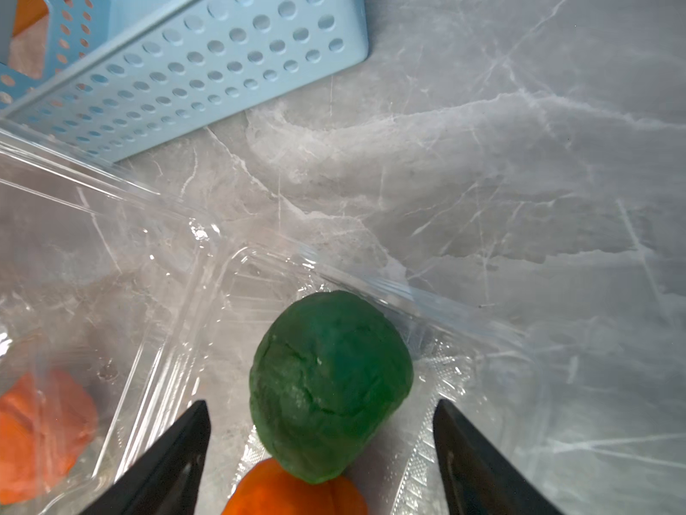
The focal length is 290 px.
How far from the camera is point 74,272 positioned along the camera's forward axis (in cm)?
25.6

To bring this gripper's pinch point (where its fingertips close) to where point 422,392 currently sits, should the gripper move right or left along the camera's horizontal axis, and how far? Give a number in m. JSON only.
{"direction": "right", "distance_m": 0.046}

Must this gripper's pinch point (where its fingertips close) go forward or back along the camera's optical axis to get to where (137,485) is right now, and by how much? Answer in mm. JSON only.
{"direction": "back", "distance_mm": 35}

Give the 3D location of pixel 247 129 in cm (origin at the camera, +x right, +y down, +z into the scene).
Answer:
(-7.2, -8.8, 20.7)

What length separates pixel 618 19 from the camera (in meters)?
0.144

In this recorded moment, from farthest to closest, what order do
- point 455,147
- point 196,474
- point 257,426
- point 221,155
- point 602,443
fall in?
1. point 221,155
2. point 455,147
3. point 602,443
4. point 257,426
5. point 196,474

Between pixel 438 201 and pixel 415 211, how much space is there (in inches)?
0.50

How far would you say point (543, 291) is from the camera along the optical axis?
139 mm

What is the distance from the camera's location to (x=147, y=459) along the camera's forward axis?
0.067 m

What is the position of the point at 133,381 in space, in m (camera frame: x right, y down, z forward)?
(-0.163, 0.090, 0.213)

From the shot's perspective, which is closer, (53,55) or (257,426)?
(257,426)

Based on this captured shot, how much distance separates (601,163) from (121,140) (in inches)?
12.01

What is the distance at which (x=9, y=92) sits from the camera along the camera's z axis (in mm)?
204

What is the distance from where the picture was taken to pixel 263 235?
19.2 cm

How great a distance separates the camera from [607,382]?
12.9 centimetres

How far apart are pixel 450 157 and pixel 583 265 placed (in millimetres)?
76

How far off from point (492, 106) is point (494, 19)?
0.157 ft

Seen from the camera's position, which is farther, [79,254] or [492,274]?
[79,254]

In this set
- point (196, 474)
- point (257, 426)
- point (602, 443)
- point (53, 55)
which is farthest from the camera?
point (53, 55)

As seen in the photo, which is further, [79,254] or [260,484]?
[79,254]

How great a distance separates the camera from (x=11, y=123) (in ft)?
0.578

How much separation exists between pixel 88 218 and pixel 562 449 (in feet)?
1.242

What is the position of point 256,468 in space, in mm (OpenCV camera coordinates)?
(-39, 87, 127)

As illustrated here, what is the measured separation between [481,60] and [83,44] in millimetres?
351

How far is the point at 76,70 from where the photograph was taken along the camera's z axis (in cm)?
14.8

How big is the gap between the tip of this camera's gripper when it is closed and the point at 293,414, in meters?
0.010

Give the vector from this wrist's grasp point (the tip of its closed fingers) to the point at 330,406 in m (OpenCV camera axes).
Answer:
(0.002, -0.004, -0.001)
